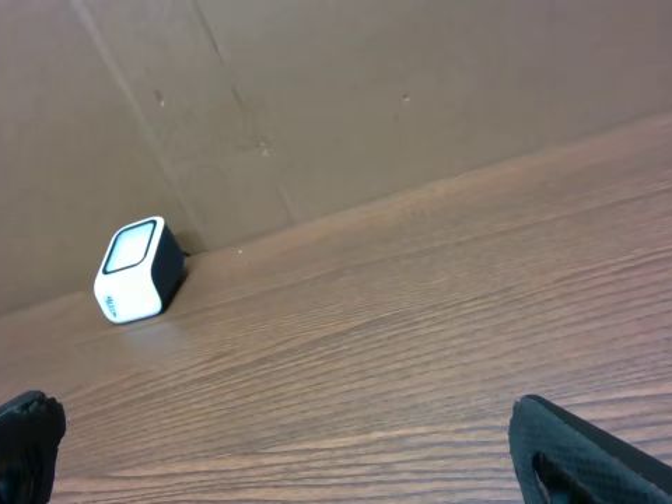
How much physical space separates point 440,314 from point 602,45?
1.222 ft

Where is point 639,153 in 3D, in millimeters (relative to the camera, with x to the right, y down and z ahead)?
(311, -102, 496)

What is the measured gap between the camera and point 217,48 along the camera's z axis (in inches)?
21.32

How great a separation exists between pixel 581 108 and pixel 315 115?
314 millimetres

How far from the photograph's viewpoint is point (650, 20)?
508mm

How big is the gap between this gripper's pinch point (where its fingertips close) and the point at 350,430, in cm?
23.6

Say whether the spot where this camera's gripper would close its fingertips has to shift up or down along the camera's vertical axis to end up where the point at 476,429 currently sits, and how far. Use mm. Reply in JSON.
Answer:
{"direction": "down", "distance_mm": 73}

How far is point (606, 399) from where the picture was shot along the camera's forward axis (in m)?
0.273

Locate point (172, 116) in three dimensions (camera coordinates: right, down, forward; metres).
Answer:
(-0.218, -0.180, 0.586)

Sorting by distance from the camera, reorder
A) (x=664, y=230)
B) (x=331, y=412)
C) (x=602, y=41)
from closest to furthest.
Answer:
(x=331, y=412) < (x=664, y=230) < (x=602, y=41)

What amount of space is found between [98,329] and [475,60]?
1.901ft

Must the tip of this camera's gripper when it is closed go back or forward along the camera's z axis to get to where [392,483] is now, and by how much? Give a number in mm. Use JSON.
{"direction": "forward", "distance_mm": 176}

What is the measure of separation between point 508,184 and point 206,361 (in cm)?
38.4

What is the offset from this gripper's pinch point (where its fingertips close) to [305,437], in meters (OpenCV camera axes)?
(-0.013, 0.096, 0.225)

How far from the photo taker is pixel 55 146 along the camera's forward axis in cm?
61.7

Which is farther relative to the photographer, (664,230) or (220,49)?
(220,49)

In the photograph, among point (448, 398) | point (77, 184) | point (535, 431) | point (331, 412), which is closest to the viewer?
point (535, 431)

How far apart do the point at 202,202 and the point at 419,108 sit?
324mm

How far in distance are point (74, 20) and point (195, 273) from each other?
356 mm

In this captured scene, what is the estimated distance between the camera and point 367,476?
0.278m

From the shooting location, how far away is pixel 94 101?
58.2 cm

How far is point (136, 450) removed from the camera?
0.364 m

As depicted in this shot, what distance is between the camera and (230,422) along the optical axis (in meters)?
0.356

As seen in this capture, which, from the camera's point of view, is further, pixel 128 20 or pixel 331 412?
pixel 128 20

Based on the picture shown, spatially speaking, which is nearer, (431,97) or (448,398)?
(448,398)

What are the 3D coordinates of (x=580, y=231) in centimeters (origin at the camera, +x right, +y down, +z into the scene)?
(21.2, -1.8, 41.6)

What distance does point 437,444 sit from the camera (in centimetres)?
28.3
